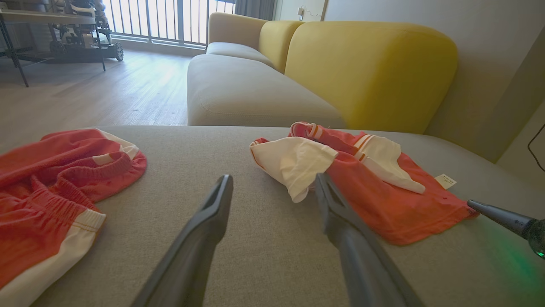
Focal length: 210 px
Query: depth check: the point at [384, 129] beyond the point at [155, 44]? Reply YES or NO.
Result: NO
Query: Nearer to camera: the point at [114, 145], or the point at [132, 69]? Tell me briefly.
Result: Should be the point at [114, 145].
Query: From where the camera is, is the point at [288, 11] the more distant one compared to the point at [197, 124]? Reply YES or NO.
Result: YES
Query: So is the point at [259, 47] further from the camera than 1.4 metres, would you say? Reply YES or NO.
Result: YES
